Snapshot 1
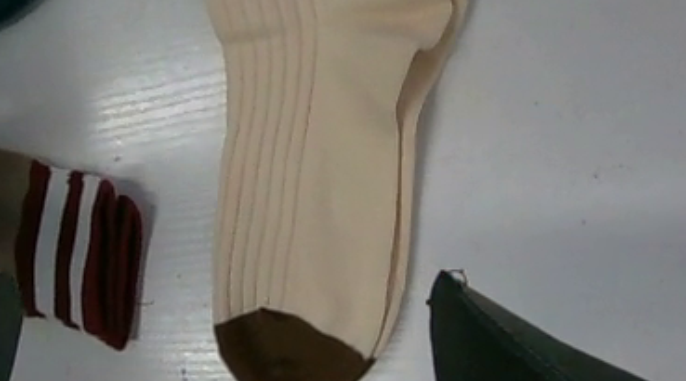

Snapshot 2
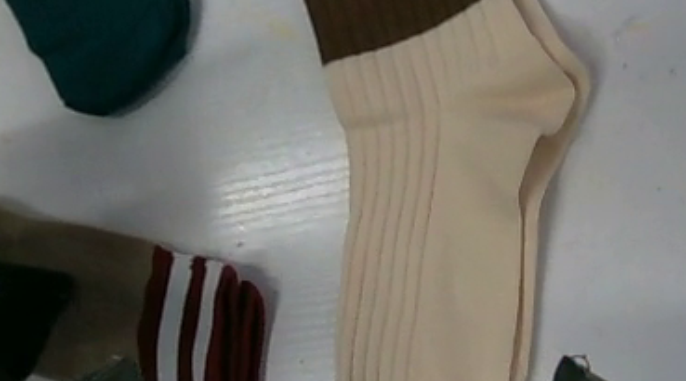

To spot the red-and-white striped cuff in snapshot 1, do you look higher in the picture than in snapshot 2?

yes

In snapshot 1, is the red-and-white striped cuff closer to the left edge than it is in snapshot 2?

yes

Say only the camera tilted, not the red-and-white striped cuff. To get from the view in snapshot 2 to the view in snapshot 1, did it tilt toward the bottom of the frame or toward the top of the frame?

toward the bottom of the frame

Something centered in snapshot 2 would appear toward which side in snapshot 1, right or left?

left

